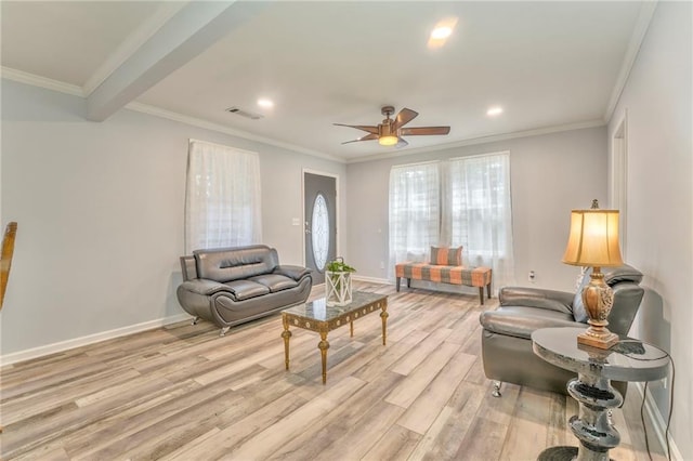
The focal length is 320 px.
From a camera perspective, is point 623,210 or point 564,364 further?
point 623,210

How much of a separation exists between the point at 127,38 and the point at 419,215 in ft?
15.8

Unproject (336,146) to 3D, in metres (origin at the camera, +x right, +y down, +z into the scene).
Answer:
(-0.19, -1.54, 5.83)

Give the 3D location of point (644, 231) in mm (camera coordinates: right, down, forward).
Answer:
(2279, 4, 2430)

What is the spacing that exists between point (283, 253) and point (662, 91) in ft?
16.1

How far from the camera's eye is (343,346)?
3.21 meters

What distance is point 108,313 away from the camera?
352 cm

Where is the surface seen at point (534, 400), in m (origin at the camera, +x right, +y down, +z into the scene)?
(1.31, 1.19, 2.22)

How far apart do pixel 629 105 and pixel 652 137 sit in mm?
1030

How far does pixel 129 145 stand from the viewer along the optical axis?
3.69 meters

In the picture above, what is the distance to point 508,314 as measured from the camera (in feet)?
7.55

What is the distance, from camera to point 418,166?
5977 mm

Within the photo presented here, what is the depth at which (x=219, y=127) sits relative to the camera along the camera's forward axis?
456 centimetres

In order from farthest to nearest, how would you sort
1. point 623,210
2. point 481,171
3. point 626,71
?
point 481,171 > point 623,210 > point 626,71

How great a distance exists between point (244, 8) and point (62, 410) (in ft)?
9.25

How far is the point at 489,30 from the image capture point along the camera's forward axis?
234 centimetres

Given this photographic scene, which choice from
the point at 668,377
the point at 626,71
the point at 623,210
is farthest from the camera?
the point at 623,210

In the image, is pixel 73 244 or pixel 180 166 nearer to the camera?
pixel 73 244

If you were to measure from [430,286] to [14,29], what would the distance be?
5.91 m

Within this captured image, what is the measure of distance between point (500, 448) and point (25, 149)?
14.8ft

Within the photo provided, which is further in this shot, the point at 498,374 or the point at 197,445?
the point at 498,374

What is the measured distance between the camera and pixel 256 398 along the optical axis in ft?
7.48

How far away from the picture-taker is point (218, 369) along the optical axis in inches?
108
